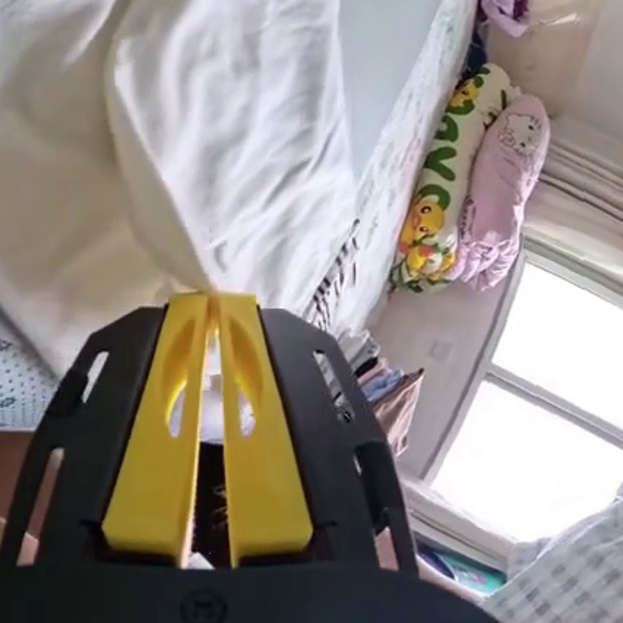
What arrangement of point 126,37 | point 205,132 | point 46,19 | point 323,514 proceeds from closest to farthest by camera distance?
point 323,514 < point 46,19 < point 126,37 < point 205,132

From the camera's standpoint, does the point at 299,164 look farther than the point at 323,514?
Yes

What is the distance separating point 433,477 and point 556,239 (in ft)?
4.023

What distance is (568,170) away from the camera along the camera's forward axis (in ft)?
6.083

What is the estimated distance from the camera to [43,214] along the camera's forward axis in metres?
0.130

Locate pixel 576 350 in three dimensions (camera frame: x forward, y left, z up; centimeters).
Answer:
(193.0, -138.7, -21.0)

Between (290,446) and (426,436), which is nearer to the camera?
(290,446)

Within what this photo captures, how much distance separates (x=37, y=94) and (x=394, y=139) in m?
0.714

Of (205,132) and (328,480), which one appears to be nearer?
(328,480)

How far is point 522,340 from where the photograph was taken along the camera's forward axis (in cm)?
197.3

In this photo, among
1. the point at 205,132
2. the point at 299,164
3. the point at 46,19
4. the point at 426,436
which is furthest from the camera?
the point at 426,436

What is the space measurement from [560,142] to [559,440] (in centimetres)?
149.3

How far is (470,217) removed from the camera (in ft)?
4.315

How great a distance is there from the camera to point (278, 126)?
24.7cm

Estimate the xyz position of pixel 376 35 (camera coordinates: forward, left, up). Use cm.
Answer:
(41.8, -9.1, 31.7)

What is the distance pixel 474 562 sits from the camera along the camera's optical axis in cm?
133.7

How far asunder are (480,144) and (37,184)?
1.587m

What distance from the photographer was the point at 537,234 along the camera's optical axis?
185.3 cm

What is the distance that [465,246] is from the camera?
135.2cm

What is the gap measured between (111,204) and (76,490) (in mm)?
136

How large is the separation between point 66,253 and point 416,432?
67.73 inches

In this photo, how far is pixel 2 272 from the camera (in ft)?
0.395

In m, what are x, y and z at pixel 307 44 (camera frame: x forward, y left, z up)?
(0.229, -0.005, 0.169)
